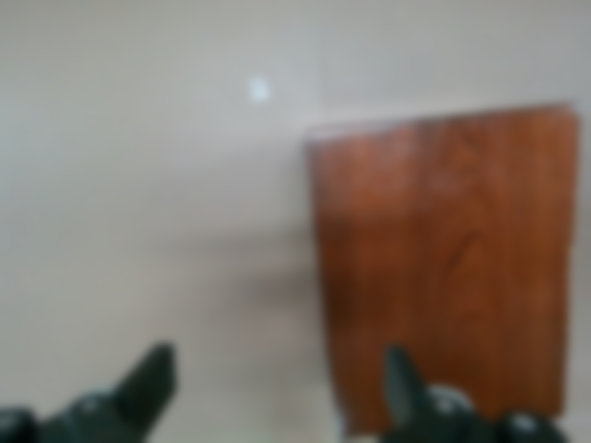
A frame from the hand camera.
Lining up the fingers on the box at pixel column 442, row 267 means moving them 15.7cm to the right and 0.2cm up.
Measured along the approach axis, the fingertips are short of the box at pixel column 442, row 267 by 19.9cm.
